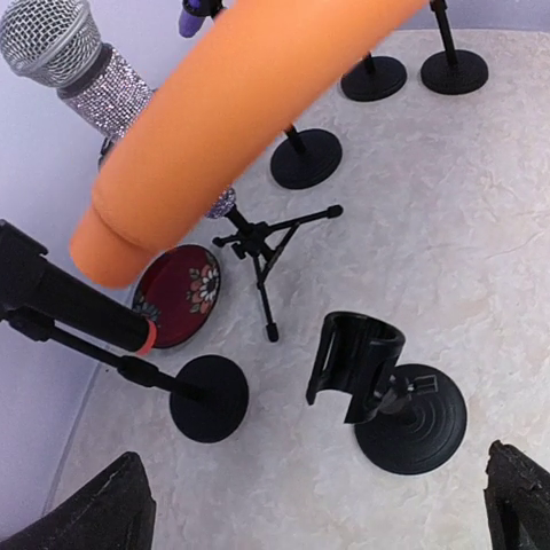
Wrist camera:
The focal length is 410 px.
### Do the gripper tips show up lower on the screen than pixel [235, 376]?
Yes.

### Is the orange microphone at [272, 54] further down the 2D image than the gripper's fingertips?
No.

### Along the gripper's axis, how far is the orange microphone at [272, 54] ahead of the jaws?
0.025 m.

